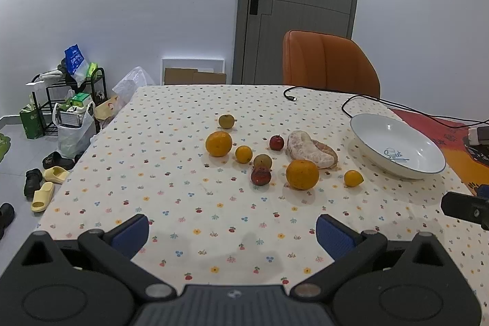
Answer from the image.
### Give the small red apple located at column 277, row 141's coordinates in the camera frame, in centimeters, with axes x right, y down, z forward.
[6.9, -2.3, 40.0]

